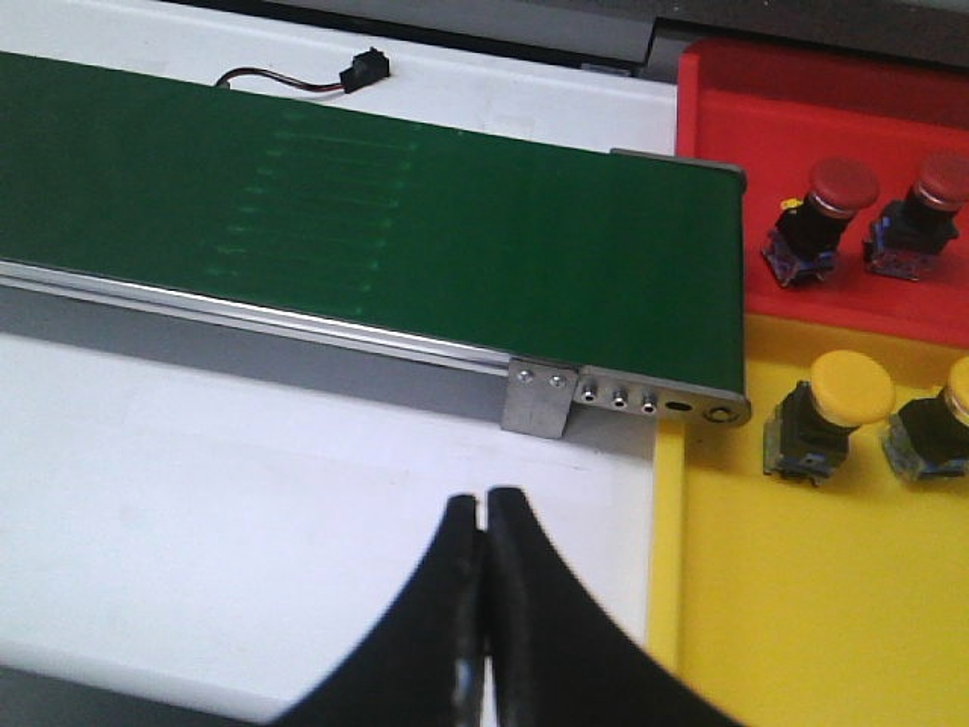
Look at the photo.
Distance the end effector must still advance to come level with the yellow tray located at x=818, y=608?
19.3 cm.
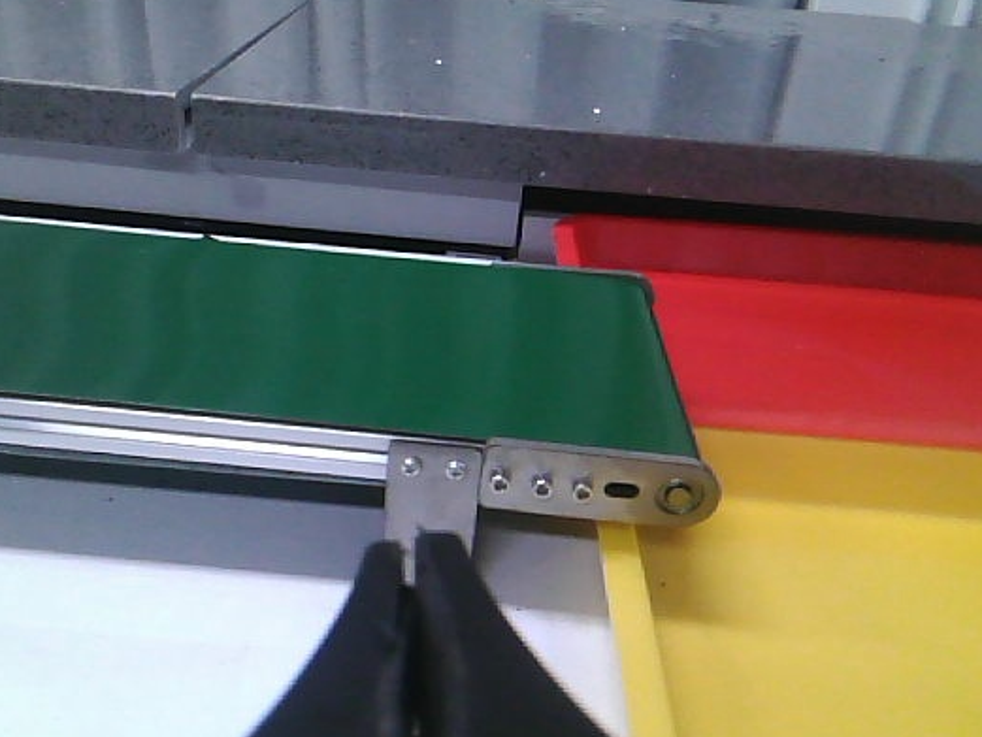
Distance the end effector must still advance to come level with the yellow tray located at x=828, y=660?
17.5 cm.
